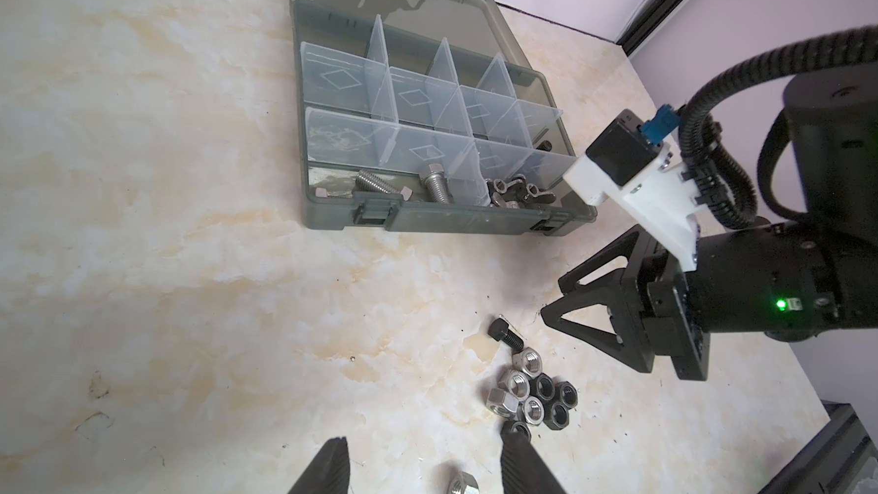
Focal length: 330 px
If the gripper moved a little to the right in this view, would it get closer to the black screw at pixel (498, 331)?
yes
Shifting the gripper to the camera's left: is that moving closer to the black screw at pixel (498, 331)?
no
